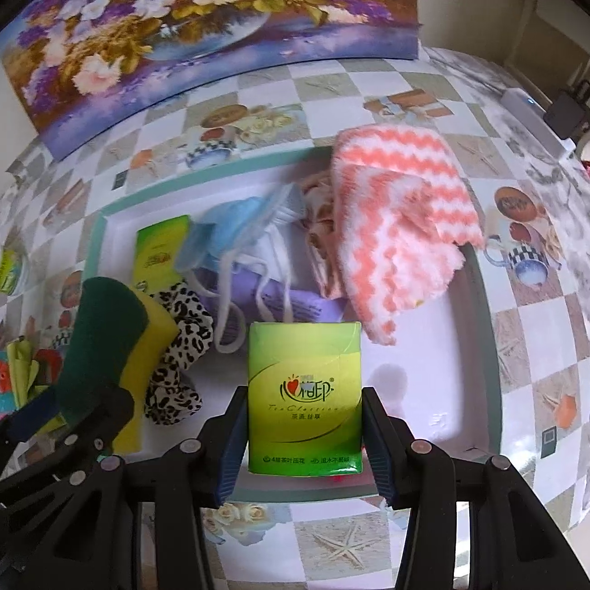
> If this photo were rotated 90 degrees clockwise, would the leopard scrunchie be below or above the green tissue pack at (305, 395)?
above
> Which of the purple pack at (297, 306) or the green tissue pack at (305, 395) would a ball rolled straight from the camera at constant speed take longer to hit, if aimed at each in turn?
the purple pack
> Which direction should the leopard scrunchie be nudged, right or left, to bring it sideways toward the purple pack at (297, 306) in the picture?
right
